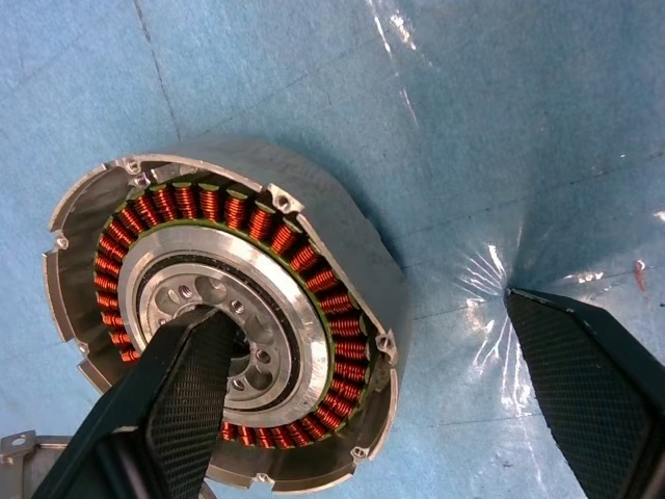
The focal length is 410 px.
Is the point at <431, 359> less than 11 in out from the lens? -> yes
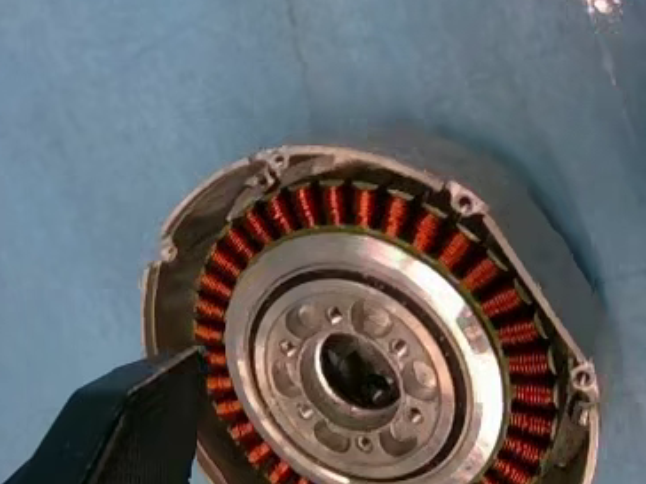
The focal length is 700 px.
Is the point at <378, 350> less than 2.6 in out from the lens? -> no
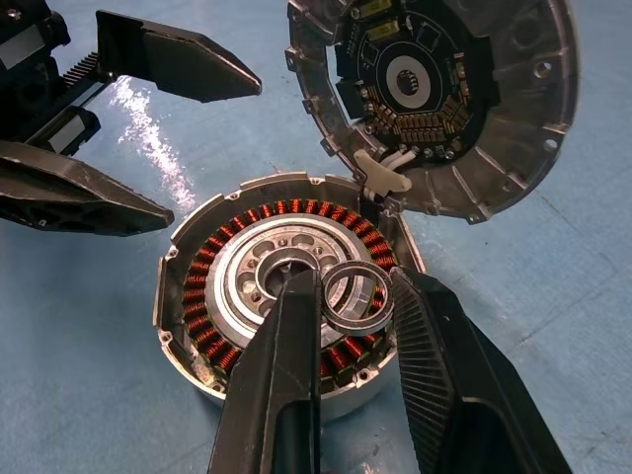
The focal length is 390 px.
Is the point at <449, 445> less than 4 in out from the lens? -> yes
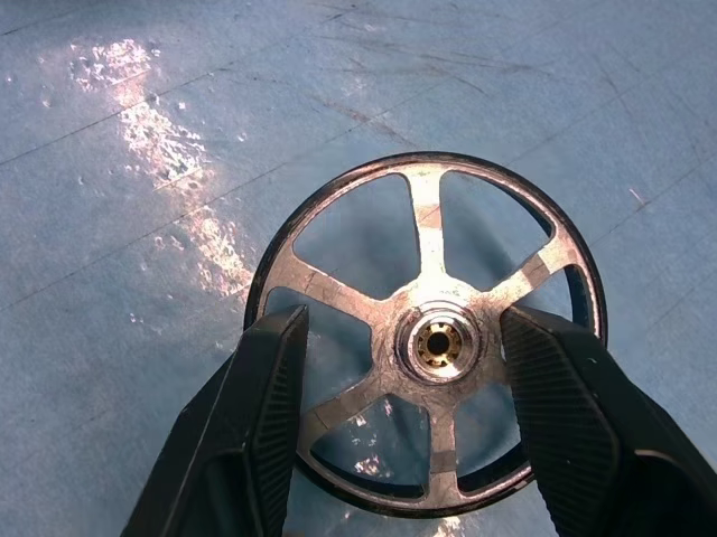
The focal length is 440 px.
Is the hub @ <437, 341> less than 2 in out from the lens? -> no
